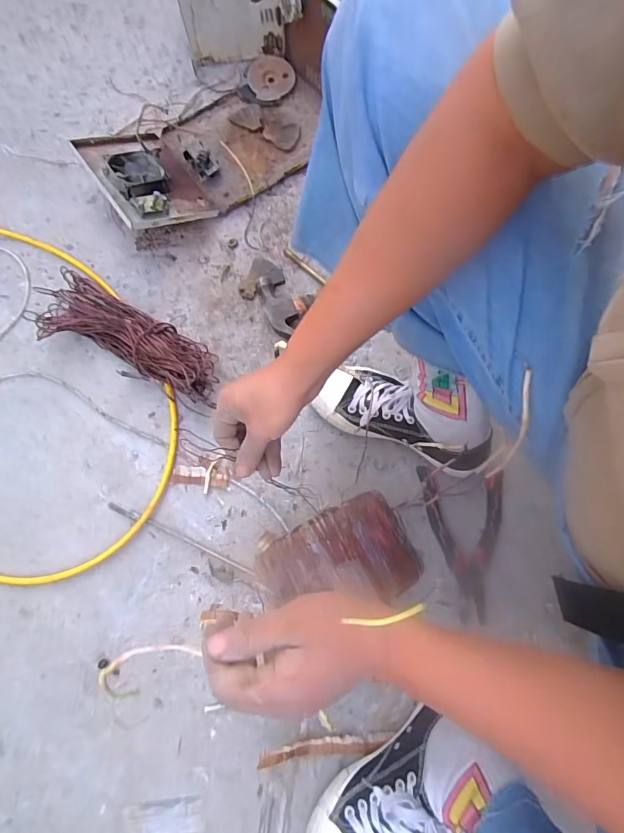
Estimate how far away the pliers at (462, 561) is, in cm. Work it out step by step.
Edge pixels: (485, 479), (485, 623)
True span across the line of sight ≈ 18.6 cm
Span in pixels = 623 - 479 = 144 px
Focal length ≈ 440 px
Distance = focal length * true span / span in pixels = 440 * 18.6 / 144 = 56.8 cm
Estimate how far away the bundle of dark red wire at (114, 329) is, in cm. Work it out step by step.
Edge pixels: (38, 289), (215, 360)
True span across the line of sight ≈ 28.1 cm
Span in pixels = sqrt((215 - 38)^2 + (360 - 289)^2) = 191 px
Distance = focal length * true span / span in pixels = 440 * 28.1 / 191 = 64.7 cm
